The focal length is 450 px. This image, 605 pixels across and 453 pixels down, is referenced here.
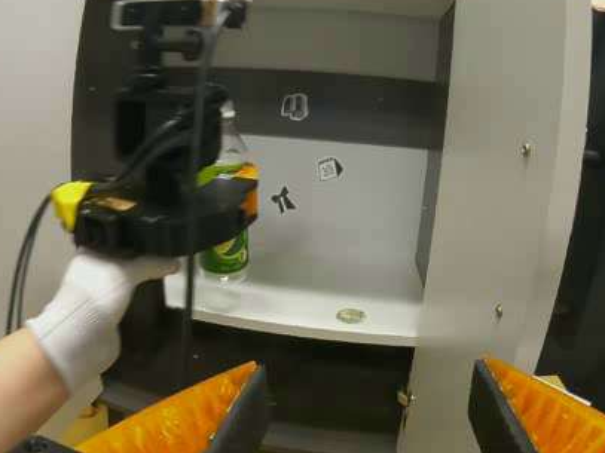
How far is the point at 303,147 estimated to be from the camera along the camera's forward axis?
718 mm

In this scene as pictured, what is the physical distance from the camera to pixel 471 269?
0.30 metres

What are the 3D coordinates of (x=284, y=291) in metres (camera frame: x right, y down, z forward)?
(-0.026, 0.101, 0.611)

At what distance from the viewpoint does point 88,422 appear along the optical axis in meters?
0.63

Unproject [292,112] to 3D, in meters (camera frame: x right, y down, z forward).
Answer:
(-0.020, -0.208, 0.706)

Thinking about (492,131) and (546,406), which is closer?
(546,406)

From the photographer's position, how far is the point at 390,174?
70.6 centimetres

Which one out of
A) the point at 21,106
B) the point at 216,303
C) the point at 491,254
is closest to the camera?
the point at 491,254

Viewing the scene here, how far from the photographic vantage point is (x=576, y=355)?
1006 millimetres

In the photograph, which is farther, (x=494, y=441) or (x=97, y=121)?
(x=97, y=121)

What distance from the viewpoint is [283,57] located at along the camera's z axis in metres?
0.68

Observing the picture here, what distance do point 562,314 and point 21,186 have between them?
1.17m

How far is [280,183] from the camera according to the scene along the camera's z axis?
0.74 m

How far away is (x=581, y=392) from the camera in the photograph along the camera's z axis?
3.354 feet

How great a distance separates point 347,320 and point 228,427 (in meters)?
0.43

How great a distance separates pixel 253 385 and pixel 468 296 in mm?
211

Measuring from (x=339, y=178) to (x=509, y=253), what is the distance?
508 millimetres
